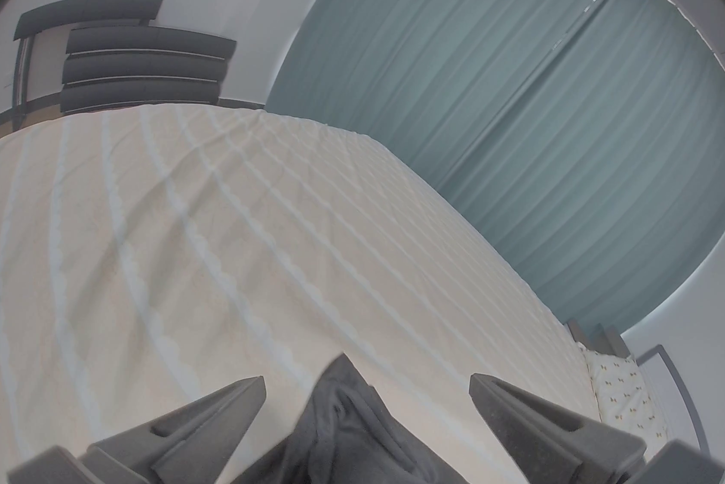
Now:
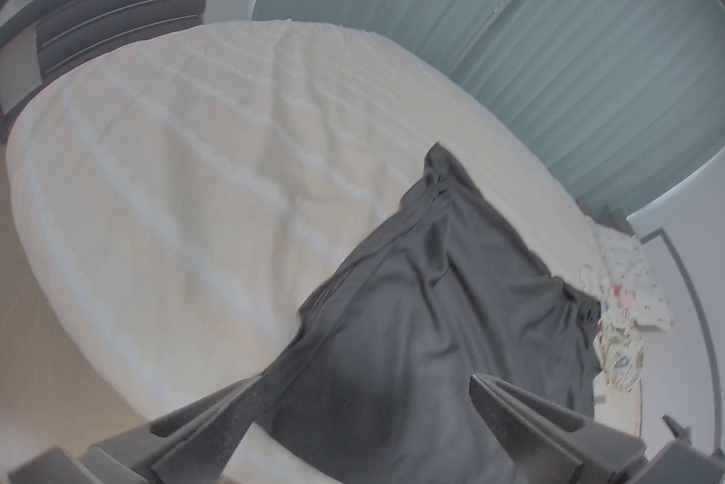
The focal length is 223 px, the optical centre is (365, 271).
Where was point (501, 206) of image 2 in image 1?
[451, 432]
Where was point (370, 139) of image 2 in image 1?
[209, 356]
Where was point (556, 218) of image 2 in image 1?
[543, 383]
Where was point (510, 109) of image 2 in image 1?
[500, 226]
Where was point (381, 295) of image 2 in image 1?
out of view
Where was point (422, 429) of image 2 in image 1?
out of view
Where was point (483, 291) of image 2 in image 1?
out of view
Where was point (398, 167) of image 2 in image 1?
hidden
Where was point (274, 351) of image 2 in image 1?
out of view
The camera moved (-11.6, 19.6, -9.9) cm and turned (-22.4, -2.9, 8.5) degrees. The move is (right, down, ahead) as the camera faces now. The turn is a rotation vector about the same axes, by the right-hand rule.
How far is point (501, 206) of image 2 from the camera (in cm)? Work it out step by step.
Match in image 1: (451, 432)
Lens distortion: too large to triangulate
Estimated depth ≈ 36.5 cm
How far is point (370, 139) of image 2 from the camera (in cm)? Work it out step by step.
Match in image 1: (209, 356)
Lens distortion: too large to triangulate
Estimated depth ≈ 27.1 cm
